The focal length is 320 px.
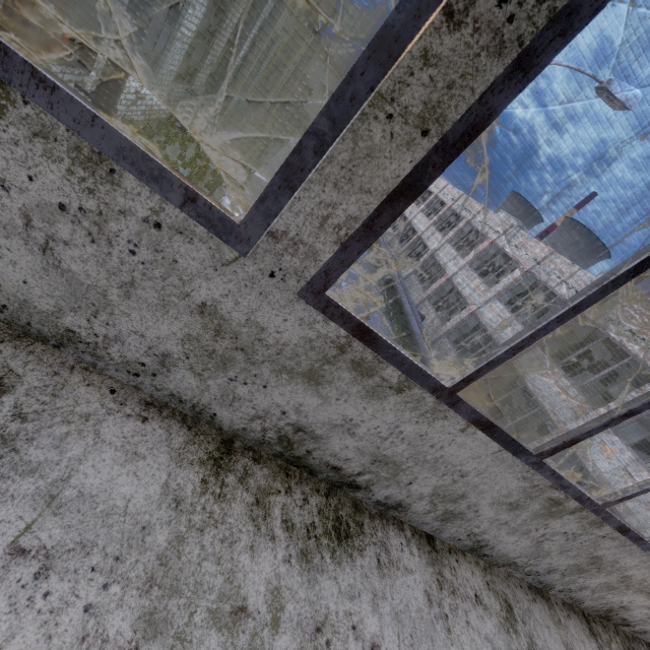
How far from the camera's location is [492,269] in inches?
2394

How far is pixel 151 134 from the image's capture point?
557 inches

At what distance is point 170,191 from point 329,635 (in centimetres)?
169

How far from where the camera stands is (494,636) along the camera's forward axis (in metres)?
1.88

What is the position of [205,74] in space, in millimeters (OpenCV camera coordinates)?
(-6644, -13938, 18094)

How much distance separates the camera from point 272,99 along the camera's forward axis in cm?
4319

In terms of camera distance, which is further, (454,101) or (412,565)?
(412,565)

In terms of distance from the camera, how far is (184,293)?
44.1 inches

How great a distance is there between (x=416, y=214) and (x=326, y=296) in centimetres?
3559

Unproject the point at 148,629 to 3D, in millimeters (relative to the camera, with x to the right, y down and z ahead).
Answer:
(-509, 879, 939)

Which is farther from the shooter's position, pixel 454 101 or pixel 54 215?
pixel 54 215

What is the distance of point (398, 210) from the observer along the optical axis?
0.97 meters

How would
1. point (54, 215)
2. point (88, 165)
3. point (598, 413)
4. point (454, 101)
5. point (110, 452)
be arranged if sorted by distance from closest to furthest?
point (454, 101), point (88, 165), point (54, 215), point (110, 452), point (598, 413)

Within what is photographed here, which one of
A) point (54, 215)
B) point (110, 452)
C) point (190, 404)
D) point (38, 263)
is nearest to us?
point (54, 215)

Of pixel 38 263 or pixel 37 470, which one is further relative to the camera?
pixel 38 263

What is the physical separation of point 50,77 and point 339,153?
2.40ft

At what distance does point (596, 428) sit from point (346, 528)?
1286 millimetres

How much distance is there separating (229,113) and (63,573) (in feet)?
111

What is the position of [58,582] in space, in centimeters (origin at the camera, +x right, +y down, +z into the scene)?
(-72, 70, 88)

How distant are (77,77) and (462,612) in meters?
14.5

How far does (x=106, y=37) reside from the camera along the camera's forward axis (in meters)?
9.69

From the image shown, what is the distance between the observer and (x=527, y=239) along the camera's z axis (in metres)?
19.0

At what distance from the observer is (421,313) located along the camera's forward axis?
910 inches
